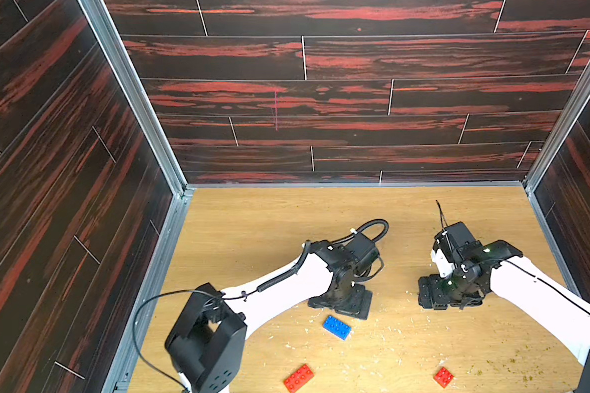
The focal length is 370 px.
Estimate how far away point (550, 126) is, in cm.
108.6
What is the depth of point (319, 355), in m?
0.878
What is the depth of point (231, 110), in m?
1.012
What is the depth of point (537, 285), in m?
0.533
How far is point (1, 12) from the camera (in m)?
0.606
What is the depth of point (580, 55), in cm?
91.7
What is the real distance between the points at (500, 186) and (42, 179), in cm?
122.8
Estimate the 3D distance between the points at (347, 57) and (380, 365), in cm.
74.7
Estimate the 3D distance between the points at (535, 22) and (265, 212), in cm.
87.6
